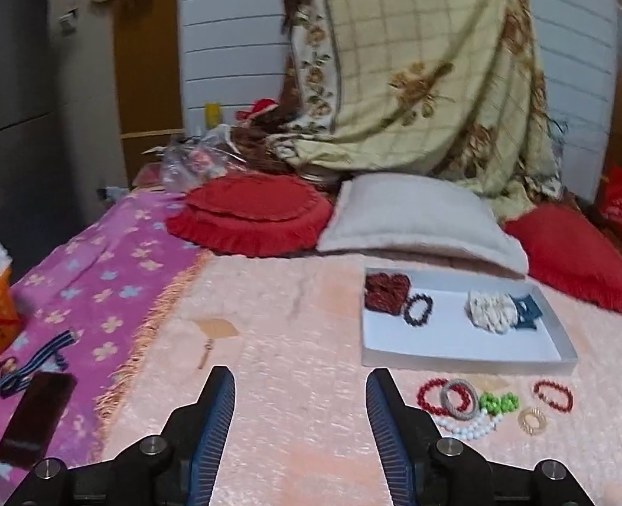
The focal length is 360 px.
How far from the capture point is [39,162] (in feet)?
3.857

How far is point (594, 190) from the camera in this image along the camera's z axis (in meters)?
1.212

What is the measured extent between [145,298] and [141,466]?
577mm

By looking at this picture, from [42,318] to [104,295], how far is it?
129 mm

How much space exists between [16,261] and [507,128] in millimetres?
1879

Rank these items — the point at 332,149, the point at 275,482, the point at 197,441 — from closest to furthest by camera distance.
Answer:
the point at 197,441 → the point at 275,482 → the point at 332,149

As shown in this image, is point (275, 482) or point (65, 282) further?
point (65, 282)

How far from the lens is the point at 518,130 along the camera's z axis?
1044mm

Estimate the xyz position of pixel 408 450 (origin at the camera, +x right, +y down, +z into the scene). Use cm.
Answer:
(2.3, 4.5, 7.2)

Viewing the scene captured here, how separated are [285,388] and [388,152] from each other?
87.5cm

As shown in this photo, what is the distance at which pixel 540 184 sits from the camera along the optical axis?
112.5 centimetres

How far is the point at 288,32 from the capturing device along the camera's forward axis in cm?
104.6

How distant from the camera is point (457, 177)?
46.34 inches

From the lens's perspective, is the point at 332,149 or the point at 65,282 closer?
the point at 65,282

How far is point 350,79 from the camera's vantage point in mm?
1141

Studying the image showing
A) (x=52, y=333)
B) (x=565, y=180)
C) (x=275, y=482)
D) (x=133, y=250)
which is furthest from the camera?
(x=565, y=180)

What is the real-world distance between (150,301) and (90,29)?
4.917 ft

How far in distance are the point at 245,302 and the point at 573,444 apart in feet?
1.731

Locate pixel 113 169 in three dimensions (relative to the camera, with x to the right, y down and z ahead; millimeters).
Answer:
(-930, -421, 1527)

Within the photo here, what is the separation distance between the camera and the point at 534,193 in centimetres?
112.1

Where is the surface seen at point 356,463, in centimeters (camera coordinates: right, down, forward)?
(4.9, 21.4, 32.8)

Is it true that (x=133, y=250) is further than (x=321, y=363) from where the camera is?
Yes

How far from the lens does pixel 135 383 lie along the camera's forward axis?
1.340ft
